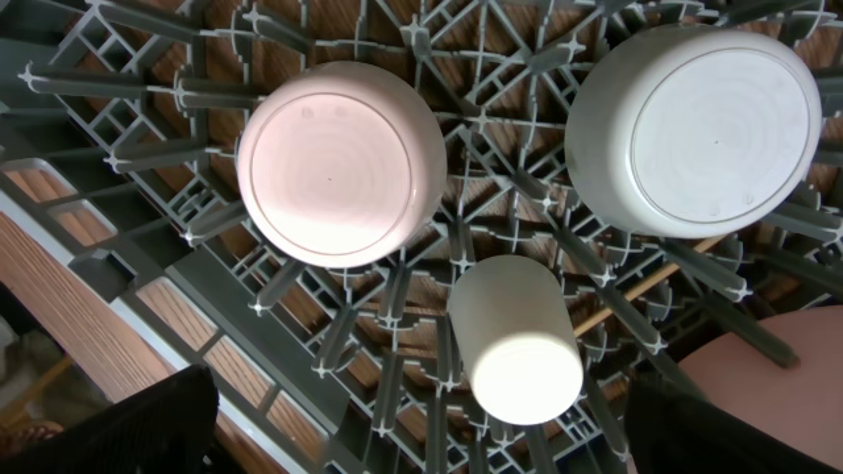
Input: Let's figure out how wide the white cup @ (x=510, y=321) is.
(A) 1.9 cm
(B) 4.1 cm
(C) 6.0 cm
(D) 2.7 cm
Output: (C) 6.0 cm
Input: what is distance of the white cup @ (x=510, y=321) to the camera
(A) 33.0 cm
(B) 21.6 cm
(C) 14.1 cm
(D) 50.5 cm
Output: (B) 21.6 cm
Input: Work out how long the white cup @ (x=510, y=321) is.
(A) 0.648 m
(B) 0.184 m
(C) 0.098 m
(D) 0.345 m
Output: (C) 0.098 m
